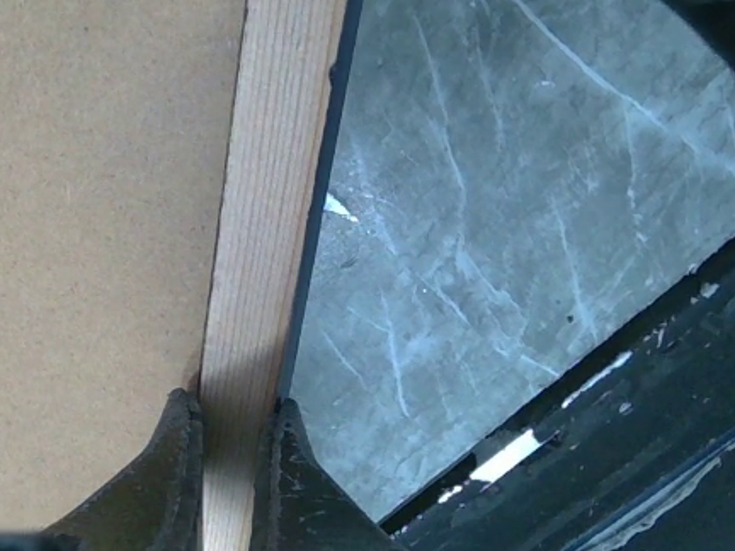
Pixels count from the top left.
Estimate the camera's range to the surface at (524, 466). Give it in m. 0.295 meters
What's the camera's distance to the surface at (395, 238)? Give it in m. 0.248 meters
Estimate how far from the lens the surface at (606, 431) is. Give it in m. 0.293 meters
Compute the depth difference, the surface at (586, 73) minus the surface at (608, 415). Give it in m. -0.054 meters
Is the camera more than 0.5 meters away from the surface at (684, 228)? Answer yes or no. no
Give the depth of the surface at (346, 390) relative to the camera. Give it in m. 0.269 meters
